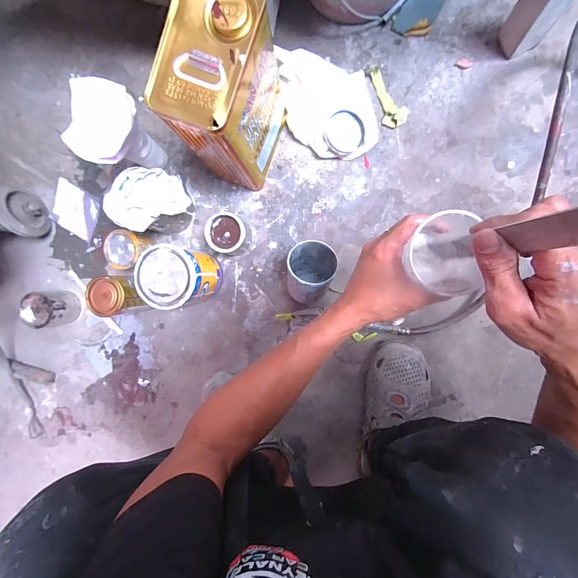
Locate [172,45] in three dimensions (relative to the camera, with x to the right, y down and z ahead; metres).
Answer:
(-0.138, -0.287, 0.343)

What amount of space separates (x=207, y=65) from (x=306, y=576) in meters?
0.504

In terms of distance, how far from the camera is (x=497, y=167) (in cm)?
53.5

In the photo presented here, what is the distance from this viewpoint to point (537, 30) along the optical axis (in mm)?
477

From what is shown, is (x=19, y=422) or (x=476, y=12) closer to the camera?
(x=476, y=12)

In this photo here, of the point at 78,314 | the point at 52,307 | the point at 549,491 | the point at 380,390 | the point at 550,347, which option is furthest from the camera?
the point at 78,314

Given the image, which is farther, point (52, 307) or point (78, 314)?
point (78, 314)

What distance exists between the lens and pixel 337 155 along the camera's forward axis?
55.1 centimetres

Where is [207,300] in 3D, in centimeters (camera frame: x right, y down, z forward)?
(-17.1, 2.5, 61.0)

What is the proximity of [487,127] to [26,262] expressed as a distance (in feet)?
3.332

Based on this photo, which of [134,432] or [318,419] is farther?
[134,432]

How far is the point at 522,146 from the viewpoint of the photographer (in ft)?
1.740

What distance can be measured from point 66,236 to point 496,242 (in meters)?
0.782

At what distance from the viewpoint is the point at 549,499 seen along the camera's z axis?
17.1 centimetres

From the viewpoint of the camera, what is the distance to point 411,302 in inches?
11.53

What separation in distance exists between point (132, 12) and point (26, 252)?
1.846ft

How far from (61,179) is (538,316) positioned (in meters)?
0.831

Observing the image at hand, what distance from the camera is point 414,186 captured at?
55.1cm

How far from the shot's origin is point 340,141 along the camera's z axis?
542 millimetres

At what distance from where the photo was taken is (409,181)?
1.809 feet

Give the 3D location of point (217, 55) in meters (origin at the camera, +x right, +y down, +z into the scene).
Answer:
(-0.084, -0.273, 0.339)

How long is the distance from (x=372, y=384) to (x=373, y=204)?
345mm

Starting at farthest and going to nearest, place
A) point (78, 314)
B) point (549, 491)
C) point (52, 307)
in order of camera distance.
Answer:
1. point (78, 314)
2. point (52, 307)
3. point (549, 491)
